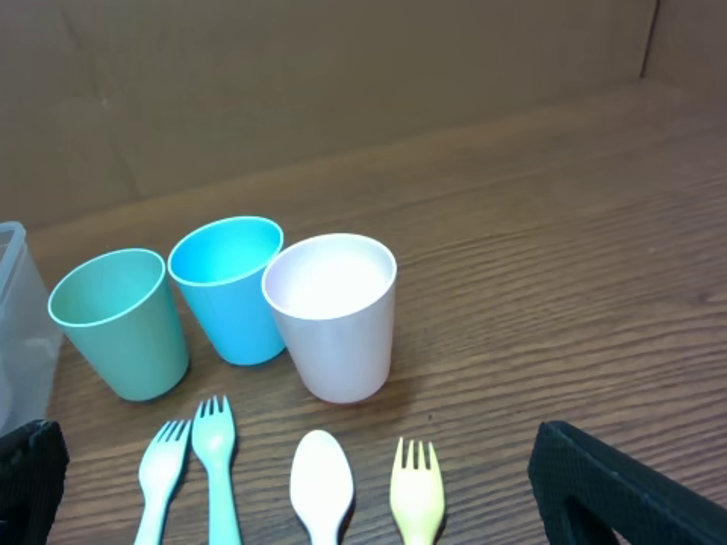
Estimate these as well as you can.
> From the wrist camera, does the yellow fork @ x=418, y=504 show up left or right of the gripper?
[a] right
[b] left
a
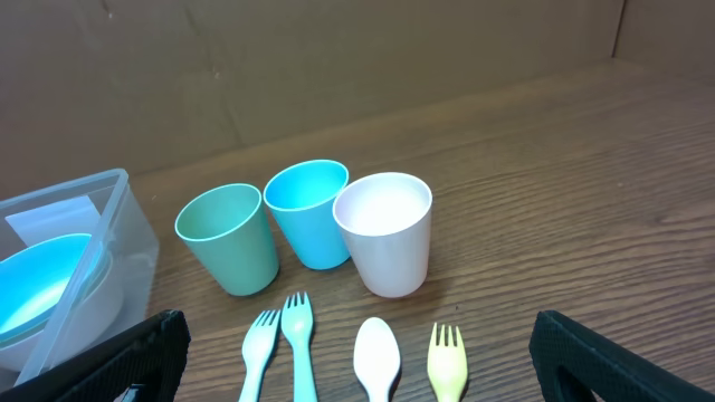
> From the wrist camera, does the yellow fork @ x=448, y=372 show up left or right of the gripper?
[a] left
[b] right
b
